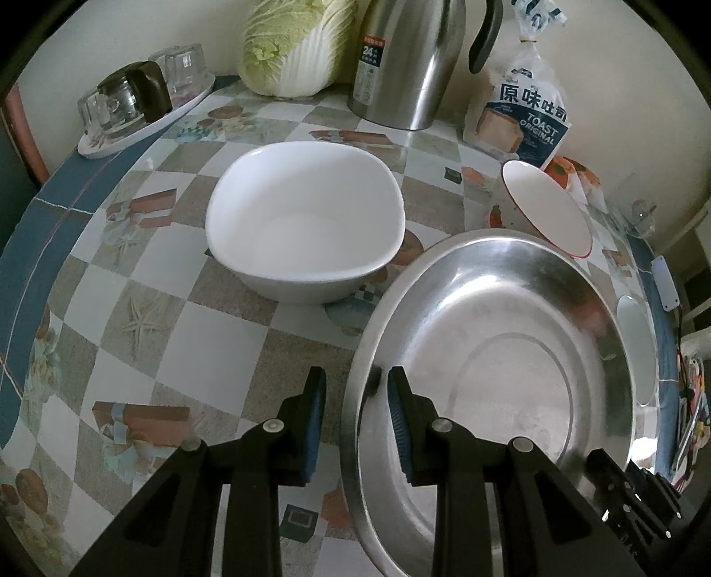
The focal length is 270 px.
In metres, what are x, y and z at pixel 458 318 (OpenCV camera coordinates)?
(0.063, 0.008, 0.158)

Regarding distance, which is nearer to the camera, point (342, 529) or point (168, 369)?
point (342, 529)

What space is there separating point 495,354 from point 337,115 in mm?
332

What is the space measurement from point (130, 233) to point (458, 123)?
46.2cm

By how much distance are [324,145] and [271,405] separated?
0.173m

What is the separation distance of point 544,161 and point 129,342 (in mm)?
502

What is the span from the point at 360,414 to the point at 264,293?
0.093 metres

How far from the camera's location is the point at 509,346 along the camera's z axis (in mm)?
158

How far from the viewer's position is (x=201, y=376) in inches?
5.95

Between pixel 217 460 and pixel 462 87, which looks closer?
pixel 217 460

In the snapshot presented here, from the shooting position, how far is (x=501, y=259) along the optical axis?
15.7cm

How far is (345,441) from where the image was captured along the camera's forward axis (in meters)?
0.093

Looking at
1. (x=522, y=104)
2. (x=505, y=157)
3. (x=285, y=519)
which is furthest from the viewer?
(x=505, y=157)

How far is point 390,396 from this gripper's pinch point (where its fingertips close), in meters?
0.025

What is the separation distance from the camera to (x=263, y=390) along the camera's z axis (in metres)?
0.155

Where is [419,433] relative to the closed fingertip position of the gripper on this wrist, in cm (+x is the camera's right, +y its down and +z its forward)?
(2.0, 0.5, -5.5)

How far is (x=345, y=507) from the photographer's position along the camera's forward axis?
0.131 m

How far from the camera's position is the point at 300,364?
166 mm

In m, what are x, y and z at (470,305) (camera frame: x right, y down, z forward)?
(0.074, 0.000, 0.162)

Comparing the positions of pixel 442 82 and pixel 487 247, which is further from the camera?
pixel 442 82

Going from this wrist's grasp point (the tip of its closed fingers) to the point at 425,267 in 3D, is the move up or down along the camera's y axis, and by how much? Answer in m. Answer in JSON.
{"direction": "up", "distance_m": 0.053}

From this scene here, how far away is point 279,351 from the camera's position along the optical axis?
0.548 feet

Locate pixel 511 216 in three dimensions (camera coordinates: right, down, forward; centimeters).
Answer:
(12.5, -7.1, 18.3)

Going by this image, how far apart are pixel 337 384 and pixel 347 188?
0.437 ft

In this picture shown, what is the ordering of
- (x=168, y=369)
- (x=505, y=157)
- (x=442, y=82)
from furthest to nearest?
(x=505, y=157) > (x=442, y=82) > (x=168, y=369)

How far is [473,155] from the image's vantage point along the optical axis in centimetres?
29.9

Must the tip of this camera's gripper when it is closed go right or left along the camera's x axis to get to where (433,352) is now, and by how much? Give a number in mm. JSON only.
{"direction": "right", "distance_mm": 45}
